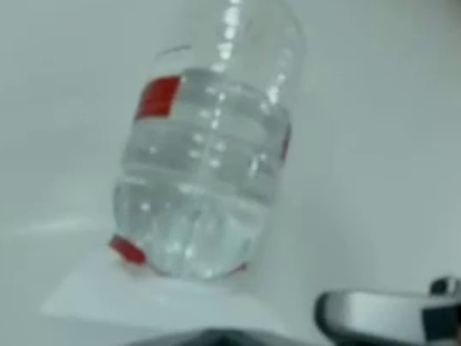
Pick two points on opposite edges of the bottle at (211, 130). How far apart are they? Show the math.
Physical size ≈ 21.1 cm
Endpoints: (136, 112), (286, 148)
Size in the image = √((286 - 136)² + (148 - 112)²) = 154 px
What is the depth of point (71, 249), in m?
0.509
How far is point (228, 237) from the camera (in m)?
0.330
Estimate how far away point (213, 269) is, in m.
0.332
